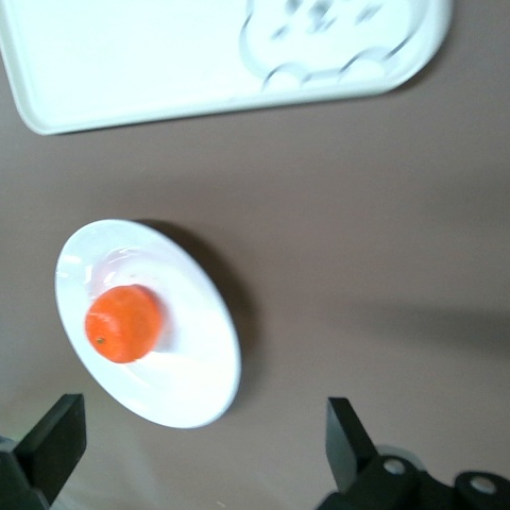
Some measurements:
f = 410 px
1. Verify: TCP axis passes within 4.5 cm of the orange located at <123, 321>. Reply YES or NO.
NO
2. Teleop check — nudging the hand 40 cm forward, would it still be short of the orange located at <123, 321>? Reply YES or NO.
NO
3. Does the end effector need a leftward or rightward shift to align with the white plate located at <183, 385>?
left
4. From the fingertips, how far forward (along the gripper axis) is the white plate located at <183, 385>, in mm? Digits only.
236
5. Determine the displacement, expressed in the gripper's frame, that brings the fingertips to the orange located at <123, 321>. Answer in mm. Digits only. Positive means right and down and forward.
(-88, 22, 204)
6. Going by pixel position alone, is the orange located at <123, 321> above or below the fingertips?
above
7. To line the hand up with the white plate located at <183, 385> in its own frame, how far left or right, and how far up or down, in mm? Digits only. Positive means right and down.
(-40, 96)
